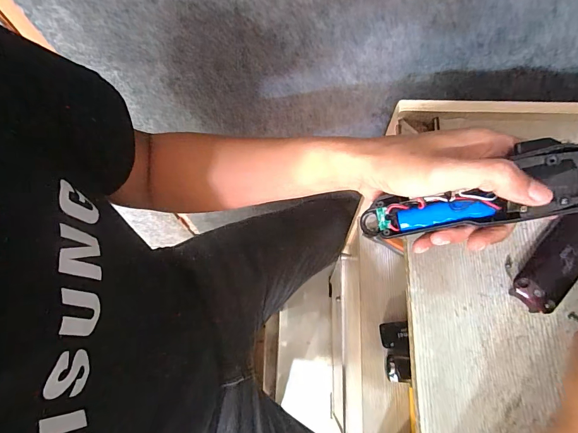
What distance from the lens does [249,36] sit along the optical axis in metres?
0.405

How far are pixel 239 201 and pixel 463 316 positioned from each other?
0.772 ft

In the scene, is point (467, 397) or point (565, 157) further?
point (467, 397)

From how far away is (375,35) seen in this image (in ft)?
1.305

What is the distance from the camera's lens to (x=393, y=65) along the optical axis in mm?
433

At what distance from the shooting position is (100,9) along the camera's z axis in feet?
1.243

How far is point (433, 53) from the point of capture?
41.8 cm

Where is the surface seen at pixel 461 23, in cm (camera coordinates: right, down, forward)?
(18.2, -20.4, 38.1)

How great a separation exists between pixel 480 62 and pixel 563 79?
11.4 cm

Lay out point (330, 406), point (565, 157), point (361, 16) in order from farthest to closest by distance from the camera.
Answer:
point (330, 406)
point (361, 16)
point (565, 157)

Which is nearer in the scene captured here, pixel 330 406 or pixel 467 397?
pixel 467 397

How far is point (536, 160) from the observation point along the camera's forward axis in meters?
0.248

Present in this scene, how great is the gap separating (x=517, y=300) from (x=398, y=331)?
0.806ft

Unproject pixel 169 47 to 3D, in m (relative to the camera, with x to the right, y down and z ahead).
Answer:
(-0.140, -0.198, 0.422)

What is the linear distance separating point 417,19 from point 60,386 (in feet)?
1.445

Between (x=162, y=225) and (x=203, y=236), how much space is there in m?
0.390

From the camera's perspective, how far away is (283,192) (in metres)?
0.351

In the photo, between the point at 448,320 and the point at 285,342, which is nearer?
the point at 448,320

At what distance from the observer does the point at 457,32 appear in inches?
15.42

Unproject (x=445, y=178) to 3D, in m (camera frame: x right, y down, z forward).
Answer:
(0.106, -0.025, 0.244)

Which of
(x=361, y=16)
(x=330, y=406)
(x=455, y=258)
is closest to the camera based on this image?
(x=455, y=258)

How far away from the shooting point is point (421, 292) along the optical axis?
0.971 ft

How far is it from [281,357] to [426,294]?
3.117ft
